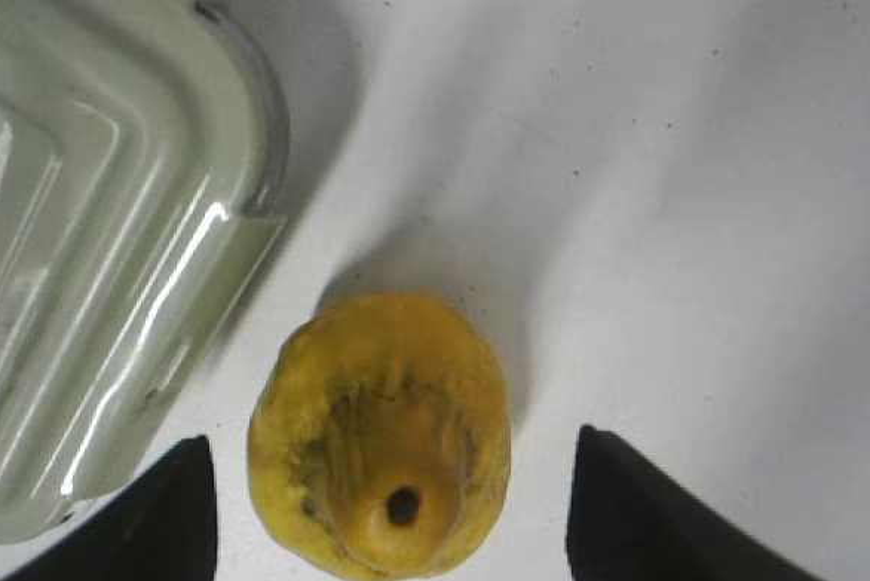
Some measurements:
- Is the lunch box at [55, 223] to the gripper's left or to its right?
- Left.
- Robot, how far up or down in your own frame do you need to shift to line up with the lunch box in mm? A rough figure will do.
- 30 millimeters up.
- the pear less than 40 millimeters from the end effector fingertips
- Yes.
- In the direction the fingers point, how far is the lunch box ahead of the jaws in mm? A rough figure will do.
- ~50 millimeters.
